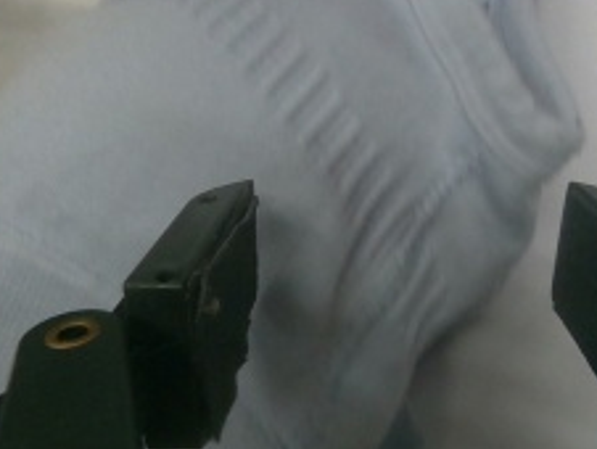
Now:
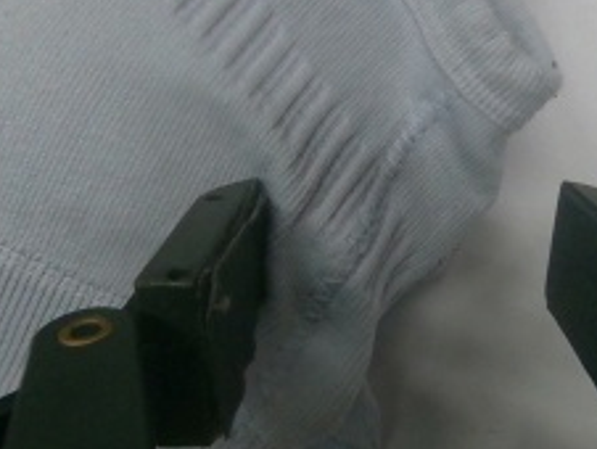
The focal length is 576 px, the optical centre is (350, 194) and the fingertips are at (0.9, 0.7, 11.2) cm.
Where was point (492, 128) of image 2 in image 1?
[520, 180]
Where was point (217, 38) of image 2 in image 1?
[280, 98]
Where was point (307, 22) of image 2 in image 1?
[359, 85]
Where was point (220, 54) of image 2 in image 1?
[282, 111]
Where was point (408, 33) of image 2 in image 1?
[446, 95]
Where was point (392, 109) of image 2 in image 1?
[430, 164]
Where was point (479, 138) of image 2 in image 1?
[509, 190]
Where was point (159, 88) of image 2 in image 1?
[228, 139]
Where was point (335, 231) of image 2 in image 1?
[374, 270]
